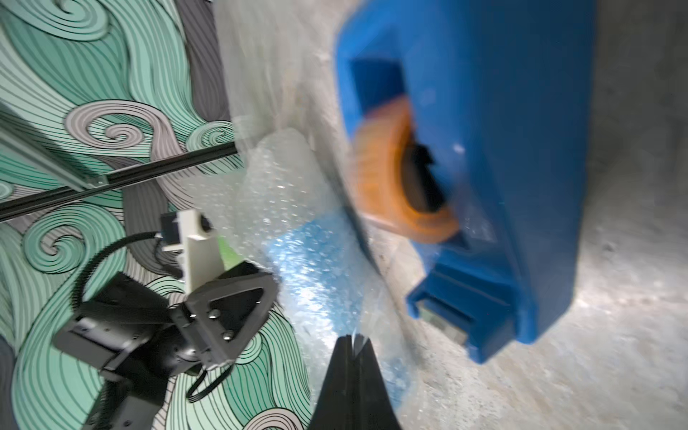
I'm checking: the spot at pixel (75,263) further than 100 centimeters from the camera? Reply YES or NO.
NO

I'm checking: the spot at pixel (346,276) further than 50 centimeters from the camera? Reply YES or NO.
NO

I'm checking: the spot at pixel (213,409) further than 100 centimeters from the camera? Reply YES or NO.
NO

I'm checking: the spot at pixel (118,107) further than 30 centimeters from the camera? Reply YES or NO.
YES

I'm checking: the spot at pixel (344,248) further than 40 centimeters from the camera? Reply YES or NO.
NO

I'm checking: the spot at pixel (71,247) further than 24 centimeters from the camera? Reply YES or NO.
YES

